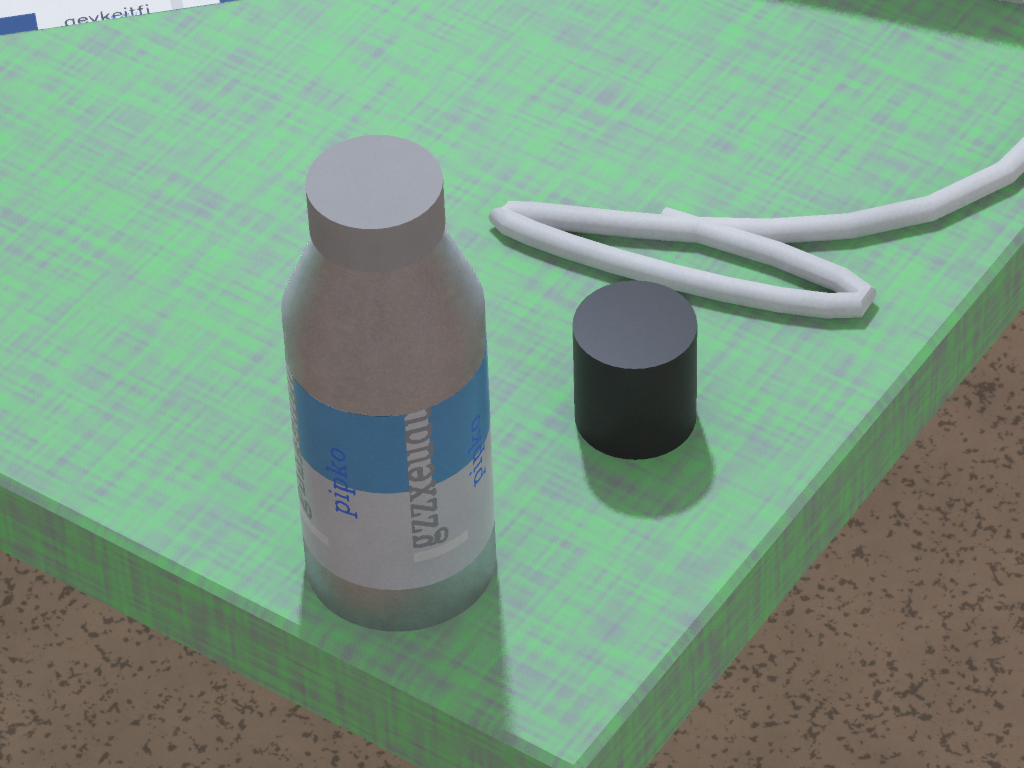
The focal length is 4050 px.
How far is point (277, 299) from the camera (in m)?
1.031
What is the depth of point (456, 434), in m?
0.913
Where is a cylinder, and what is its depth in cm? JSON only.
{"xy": [635, 369], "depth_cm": 96.7}
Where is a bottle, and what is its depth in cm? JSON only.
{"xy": [389, 393], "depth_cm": 89.5}
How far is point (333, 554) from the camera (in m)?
0.941
